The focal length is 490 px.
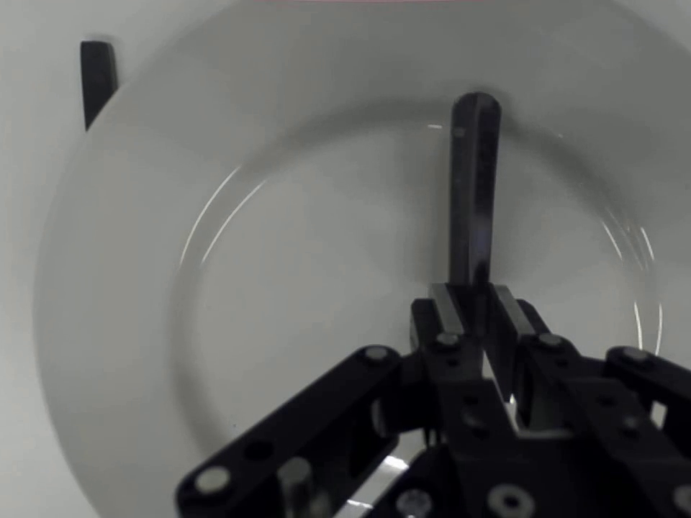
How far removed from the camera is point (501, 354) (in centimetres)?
14.5

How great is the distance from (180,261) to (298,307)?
4.8 cm

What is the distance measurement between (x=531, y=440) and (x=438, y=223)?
10.3cm

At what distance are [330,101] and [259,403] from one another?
11.7 centimetres

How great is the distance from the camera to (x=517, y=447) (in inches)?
3.24

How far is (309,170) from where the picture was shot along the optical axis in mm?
178

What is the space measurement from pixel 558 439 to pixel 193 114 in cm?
14.9

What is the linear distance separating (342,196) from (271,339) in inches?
2.46

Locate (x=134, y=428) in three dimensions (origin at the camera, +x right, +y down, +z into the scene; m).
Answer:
(-0.082, 0.066, 0.198)

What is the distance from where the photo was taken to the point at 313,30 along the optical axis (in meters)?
0.160

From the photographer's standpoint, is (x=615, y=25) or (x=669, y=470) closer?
(x=669, y=470)

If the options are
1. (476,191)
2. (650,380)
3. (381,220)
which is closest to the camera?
(650,380)

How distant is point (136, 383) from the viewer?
199 millimetres

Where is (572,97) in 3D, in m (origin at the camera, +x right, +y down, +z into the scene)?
(0.078, -0.056, 0.165)

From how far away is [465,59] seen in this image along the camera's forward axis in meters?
0.164

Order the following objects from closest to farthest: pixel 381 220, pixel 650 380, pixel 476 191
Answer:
pixel 650 380 → pixel 476 191 → pixel 381 220

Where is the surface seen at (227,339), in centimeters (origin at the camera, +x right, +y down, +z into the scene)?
(-4.5, 3.1, 19.4)

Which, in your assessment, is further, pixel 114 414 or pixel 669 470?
pixel 114 414

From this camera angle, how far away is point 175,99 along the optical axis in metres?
0.171

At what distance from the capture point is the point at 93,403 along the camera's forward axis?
0.635 ft

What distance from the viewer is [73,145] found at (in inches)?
7.22

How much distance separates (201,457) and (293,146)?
12.7 cm

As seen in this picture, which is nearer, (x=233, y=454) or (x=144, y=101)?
(x=233, y=454)
